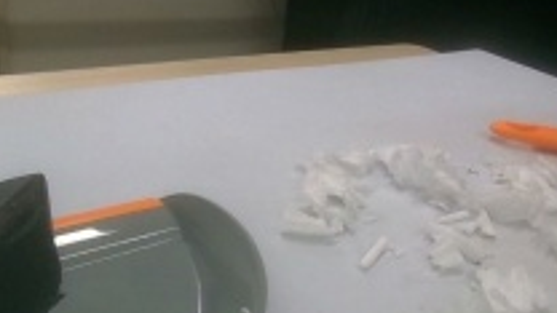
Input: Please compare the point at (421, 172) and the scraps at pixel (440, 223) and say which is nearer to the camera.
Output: In the comparison between the point at (421, 172) and the scraps at pixel (440, 223), the closer to the camera is the scraps at pixel (440, 223).
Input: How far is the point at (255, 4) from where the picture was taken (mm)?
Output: The depth at the point at (255, 4) is 1850 mm.
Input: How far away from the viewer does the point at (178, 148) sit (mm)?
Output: The range from the camera to the point at (178, 148) is 378 mm.
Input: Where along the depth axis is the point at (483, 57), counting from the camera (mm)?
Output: In this image, the depth of the point at (483, 57) is roughly 737 mm.
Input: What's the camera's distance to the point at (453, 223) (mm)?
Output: As far as I can tell, the point at (453, 223) is 341 mm from the camera.
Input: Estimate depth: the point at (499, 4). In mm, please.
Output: Measured from the camera, the point at (499, 4) is 1187 mm away.
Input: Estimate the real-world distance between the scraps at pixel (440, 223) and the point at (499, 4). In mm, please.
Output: The real-world distance between the scraps at pixel (440, 223) and the point at (499, 4) is approximately 982 mm.
